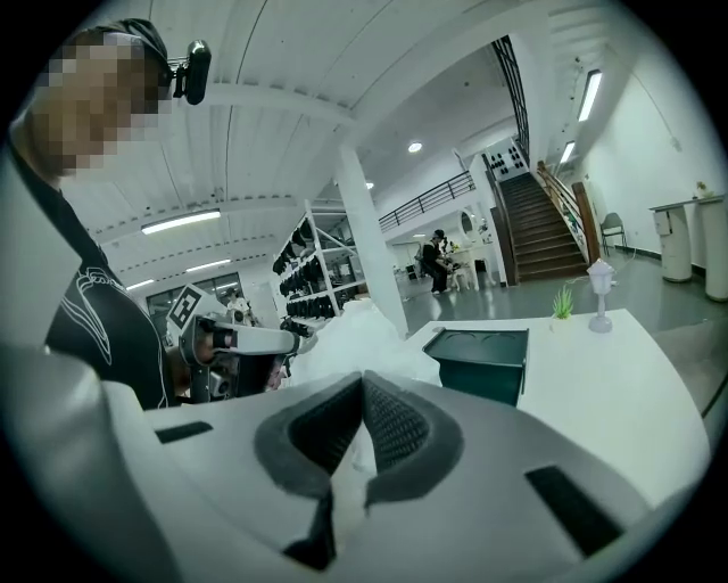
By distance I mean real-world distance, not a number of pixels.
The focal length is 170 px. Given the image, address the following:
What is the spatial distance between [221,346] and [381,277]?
5.584 feet

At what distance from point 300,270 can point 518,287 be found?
3.107 m

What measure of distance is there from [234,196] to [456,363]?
3277 mm

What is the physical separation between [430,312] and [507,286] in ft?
4.486

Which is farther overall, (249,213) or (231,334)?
(249,213)

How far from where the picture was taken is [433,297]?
3.340m

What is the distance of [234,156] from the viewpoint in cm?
142.5

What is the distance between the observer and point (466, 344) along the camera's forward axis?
0.382 m

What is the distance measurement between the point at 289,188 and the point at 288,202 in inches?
10.92

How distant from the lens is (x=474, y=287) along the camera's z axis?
9.044 ft

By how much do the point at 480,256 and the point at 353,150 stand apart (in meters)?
2.620

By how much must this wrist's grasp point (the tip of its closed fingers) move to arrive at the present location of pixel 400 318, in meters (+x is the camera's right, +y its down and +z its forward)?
(0.421, 0.279, 1.782)

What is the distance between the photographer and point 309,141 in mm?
1686

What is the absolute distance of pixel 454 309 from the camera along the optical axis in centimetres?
233.4

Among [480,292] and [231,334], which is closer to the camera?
[231,334]

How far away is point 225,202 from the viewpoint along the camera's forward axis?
2127 mm

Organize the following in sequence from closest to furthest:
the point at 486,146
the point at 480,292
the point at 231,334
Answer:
the point at 231,334 → the point at 480,292 → the point at 486,146

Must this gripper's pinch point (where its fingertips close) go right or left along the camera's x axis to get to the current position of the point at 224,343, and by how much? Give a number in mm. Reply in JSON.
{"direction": "left", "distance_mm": 163}

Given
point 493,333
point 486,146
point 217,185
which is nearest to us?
point 493,333

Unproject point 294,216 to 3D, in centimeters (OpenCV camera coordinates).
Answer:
(-146.7, -150.4, 329.7)

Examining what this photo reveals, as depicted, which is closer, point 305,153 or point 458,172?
point 305,153

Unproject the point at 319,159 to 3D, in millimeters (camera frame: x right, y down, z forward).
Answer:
(-619, -1769, 1997)

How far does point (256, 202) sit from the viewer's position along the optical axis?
2.423 metres

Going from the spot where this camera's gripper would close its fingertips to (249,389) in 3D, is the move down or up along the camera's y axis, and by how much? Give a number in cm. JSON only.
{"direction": "down", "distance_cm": 8.6}

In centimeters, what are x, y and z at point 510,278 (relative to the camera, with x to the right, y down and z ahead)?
(231.2, -16.4, 223.7)

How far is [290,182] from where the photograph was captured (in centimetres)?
238.8

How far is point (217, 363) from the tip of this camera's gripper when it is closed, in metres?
0.208
